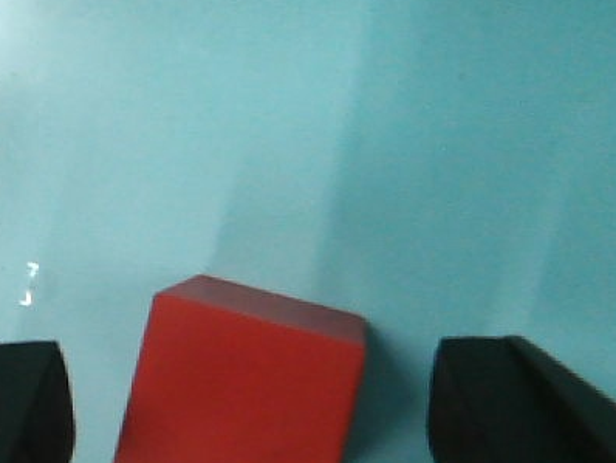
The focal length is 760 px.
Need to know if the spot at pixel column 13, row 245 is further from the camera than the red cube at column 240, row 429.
yes
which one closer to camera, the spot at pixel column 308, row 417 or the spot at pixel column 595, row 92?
the spot at pixel column 308, row 417
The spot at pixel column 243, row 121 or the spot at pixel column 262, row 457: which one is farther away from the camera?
the spot at pixel column 243, row 121
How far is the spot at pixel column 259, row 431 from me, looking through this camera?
about 0.121m
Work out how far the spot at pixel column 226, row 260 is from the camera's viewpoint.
about 0.155m
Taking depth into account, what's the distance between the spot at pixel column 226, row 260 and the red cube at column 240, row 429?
about 0.042m
